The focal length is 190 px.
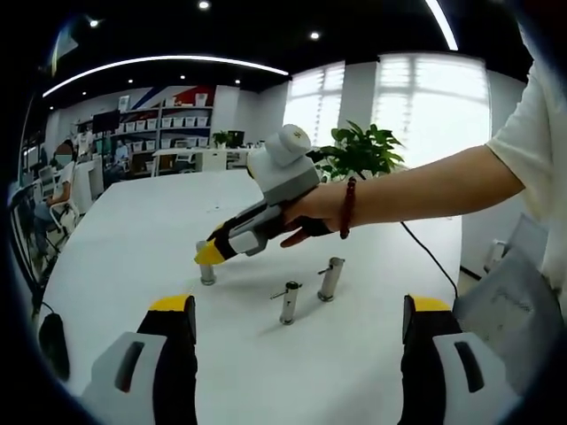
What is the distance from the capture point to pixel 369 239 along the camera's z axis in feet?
1.458

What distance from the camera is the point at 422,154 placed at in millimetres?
1886

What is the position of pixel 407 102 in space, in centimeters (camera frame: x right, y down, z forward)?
(151.1, -153.0, 184.6)

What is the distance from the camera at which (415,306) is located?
0.080m

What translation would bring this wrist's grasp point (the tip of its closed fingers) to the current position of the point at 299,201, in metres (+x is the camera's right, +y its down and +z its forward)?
(0.001, -0.074, 0.084)

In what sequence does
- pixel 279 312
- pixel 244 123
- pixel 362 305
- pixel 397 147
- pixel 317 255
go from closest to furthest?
pixel 279 312
pixel 362 305
pixel 317 255
pixel 397 147
pixel 244 123

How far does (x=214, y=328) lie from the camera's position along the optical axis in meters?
0.176

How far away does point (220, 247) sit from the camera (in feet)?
0.679

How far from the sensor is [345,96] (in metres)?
2.582

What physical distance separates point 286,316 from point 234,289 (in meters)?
0.090

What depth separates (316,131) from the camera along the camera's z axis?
3344mm

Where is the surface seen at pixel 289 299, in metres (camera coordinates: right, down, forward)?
(-0.007, 0.089, 0.185)

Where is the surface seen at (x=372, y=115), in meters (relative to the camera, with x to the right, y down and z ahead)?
(1.122, -1.467, 2.296)

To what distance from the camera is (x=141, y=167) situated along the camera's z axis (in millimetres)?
3461

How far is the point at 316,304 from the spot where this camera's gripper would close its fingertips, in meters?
0.142

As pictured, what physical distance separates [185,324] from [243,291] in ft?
0.603

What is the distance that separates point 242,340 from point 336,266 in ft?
0.476

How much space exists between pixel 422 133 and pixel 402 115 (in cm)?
37.7

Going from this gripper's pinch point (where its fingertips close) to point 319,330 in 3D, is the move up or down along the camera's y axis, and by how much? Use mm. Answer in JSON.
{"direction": "down", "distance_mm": 82}

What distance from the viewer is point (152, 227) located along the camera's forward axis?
0.348m

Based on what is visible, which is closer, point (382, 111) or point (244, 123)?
point (382, 111)

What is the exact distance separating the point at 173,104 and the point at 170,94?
0.425 meters

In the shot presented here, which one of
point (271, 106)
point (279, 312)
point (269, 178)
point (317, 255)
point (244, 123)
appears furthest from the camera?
point (244, 123)

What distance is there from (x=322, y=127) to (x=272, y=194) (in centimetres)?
348.7

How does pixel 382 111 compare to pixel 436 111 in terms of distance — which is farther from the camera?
pixel 382 111

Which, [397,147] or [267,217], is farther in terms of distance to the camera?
[397,147]

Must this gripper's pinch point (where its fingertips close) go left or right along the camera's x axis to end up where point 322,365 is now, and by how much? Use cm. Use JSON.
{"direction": "right", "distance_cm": 2.4}
